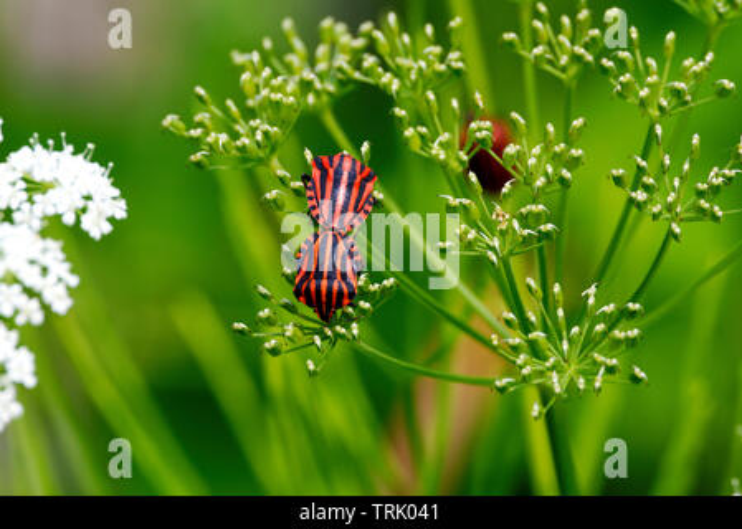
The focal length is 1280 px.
(1) Along its longest axis, how long is the cluster of green buds @ (270,96)?
Solution: 2.5 cm
(2) please estimate depth for the striped stink bug @ (326,273)
Solution: 14.0 cm
(3) How long is the mating pair of insects please?
Solution: 1.8 cm
